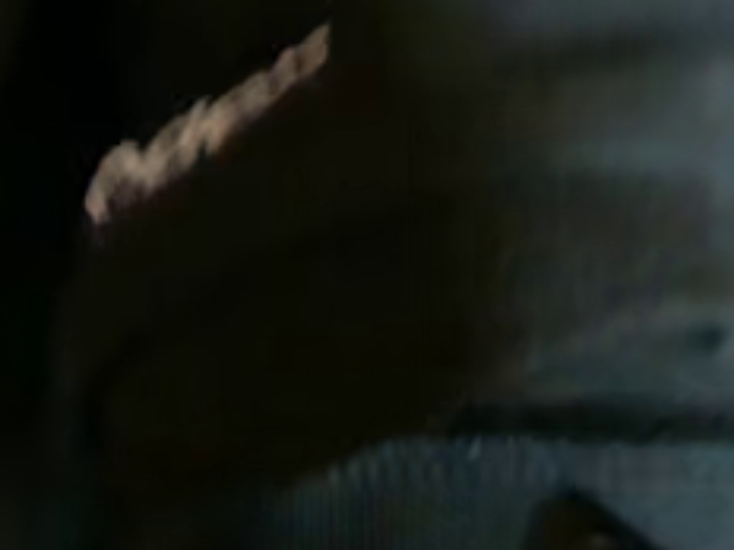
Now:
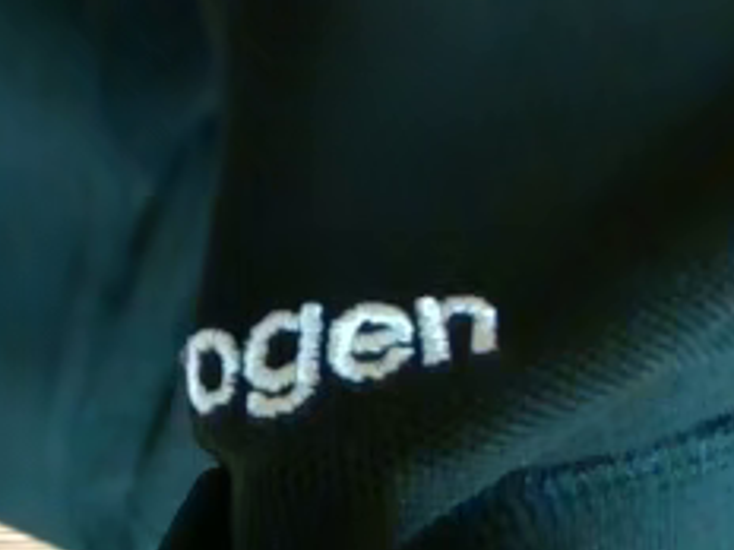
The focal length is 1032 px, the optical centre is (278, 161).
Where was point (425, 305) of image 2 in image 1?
moved
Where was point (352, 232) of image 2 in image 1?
moved
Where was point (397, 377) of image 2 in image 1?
moved
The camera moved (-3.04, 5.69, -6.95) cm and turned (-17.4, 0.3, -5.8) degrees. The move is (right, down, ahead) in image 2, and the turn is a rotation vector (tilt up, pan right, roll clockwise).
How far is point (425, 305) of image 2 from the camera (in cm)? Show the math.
In image 1: it moved, so can't triangulate
Estimated depth ≈ 8.9 cm
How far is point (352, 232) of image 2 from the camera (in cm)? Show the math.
In image 1: it moved, so can't triangulate
Estimated depth ≈ 9.4 cm
